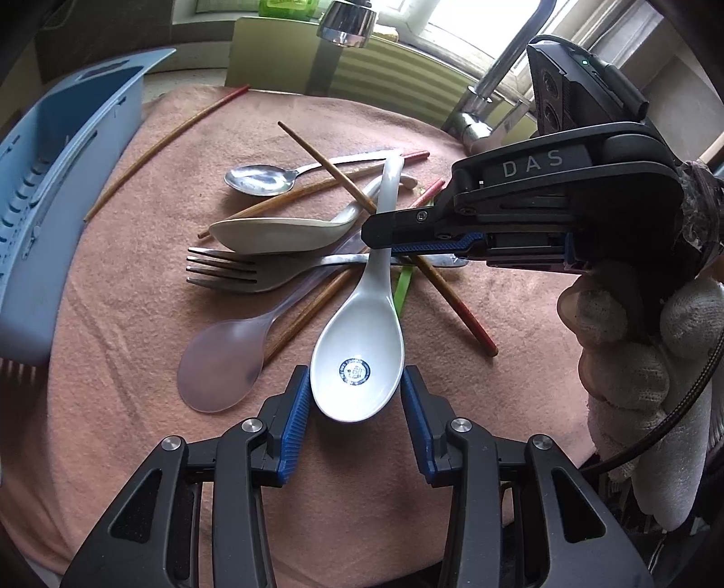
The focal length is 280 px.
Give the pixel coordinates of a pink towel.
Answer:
[135, 452]

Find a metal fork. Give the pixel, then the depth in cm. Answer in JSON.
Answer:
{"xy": [235, 271], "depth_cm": 13.8}

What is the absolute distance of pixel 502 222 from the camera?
3.61 inches

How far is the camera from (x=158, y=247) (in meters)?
0.130

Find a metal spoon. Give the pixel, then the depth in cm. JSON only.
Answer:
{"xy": [260, 179], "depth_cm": 16.3}

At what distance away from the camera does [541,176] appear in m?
0.062

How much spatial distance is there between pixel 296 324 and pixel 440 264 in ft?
0.342

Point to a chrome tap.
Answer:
(345,20)

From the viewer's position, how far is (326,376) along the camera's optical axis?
0.393 feet

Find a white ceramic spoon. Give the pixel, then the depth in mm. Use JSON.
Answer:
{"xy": [357, 362], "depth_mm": 125}

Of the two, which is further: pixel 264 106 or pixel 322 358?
pixel 264 106

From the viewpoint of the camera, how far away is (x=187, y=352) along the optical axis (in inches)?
4.51

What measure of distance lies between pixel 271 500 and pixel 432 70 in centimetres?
45.4

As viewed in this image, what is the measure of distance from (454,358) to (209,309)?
0.469ft

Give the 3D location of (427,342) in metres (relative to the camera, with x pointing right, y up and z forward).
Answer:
(0.042, -0.025, 0.162)

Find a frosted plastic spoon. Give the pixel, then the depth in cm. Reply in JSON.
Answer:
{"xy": [222, 367], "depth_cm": 11.6}

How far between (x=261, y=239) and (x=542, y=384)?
0.744ft

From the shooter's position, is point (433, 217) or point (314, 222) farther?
point (314, 222)

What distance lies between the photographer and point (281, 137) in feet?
0.634

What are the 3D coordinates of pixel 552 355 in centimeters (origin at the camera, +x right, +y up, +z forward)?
(17.3, -4.9, 20.1)

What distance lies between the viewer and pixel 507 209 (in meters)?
0.084

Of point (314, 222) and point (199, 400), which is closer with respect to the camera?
point (199, 400)

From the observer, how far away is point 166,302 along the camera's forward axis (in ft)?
0.395
